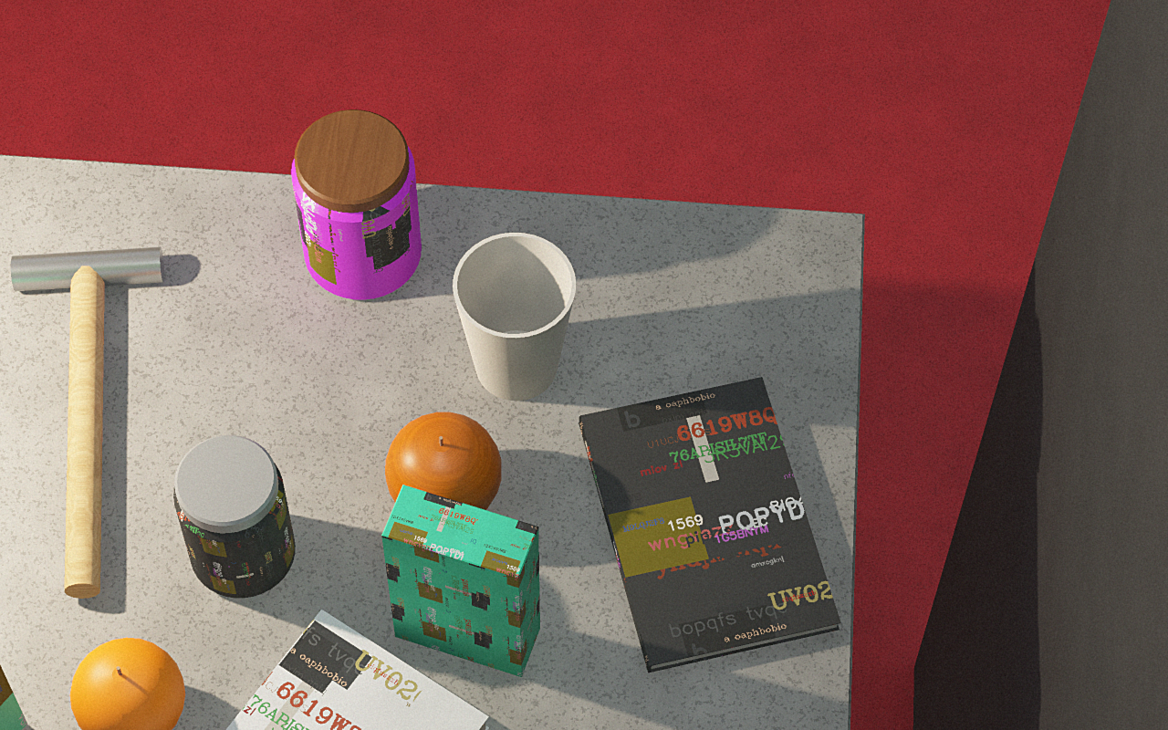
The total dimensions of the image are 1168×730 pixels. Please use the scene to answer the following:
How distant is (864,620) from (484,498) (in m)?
1.047

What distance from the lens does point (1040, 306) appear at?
6.649 ft

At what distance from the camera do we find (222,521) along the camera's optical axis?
1759 millimetres

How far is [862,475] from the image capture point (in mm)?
2896

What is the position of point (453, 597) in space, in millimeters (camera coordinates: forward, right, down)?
(1751, -87, 154)

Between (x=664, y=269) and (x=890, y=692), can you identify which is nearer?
(x=664, y=269)

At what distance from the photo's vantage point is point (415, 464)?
1.832m

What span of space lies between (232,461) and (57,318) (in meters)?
0.264

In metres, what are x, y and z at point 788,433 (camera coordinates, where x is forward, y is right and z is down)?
(1.927, 0.149, 0.050)

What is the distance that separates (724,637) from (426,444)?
246 millimetres

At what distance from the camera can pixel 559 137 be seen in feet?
10.216

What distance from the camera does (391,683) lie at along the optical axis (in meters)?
1.805

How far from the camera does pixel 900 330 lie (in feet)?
9.801

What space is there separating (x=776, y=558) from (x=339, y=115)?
44.5 centimetres

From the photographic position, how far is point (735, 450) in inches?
75.05

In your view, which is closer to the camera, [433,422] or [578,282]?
[433,422]

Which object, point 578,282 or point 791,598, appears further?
point 578,282
